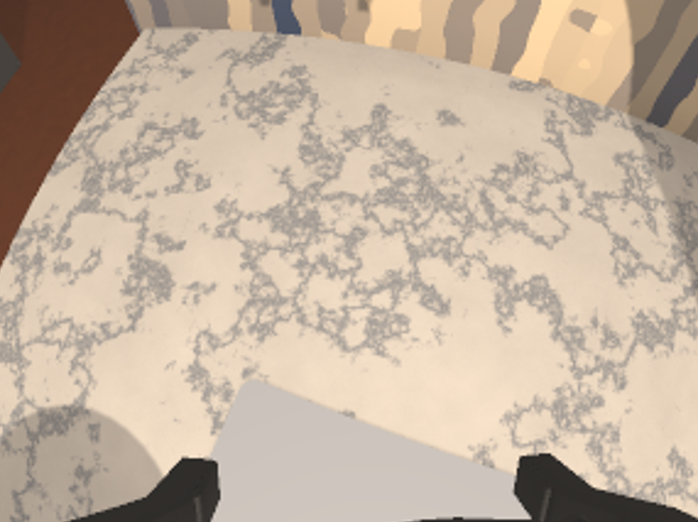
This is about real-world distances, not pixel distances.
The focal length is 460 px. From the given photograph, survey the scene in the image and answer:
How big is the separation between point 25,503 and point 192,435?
152 millimetres

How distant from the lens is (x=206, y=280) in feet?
1.04

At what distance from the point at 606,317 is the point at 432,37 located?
11.34 inches

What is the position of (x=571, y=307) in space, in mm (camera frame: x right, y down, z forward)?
(163, 32, 309)

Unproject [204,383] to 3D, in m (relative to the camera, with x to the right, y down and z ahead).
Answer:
(-0.096, 0.081, 0.288)

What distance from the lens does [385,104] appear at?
38.7 centimetres

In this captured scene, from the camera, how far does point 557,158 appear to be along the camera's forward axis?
0.37 meters

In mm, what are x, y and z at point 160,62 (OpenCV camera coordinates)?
(-192, -209, 420)

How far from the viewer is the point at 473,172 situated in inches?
14.04

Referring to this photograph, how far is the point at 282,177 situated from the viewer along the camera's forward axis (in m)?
0.35

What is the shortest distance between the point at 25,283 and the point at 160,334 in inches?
5.64

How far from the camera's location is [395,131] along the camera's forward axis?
37.4 centimetres

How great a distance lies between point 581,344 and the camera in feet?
0.98

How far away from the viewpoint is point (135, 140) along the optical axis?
14.79 inches

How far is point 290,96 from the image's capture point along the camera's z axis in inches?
15.42

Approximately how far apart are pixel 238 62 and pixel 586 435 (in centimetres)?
43.6
